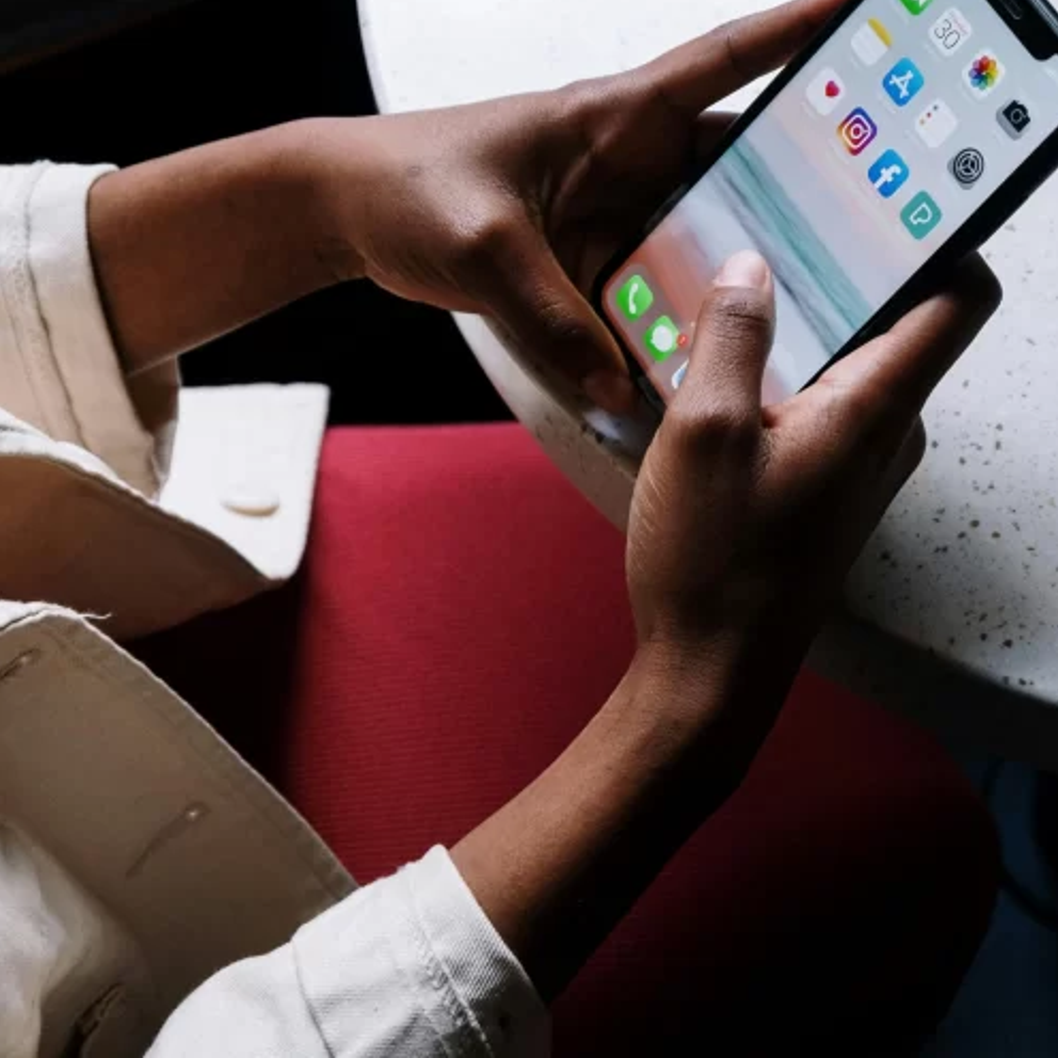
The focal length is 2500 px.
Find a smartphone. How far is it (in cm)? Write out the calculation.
Location: (869, 158)
Opposite edges: (636, 378), (1048, 1)
Span in the image = √((1048 − 636)² + (378 − 1)²) = 558 px
Real span ≈ 14.3 cm
Distance = focal length × real span / span in the image = 2500 × 14.3 / 558 = 64.1 cm
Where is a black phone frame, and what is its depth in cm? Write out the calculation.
Location: (990, 203)
Opposite edges: (628, 367), (1056, 15)
Span in the image = √((1056 − 628)² + (367 − 15)²) = 554 px
Real span ≈ 13.7 cm
Distance = focal length × real span / span in the image = 2500 × 13.7 / 554 = 61.8 cm
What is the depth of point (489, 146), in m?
0.68
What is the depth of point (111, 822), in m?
0.68
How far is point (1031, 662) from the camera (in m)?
0.62
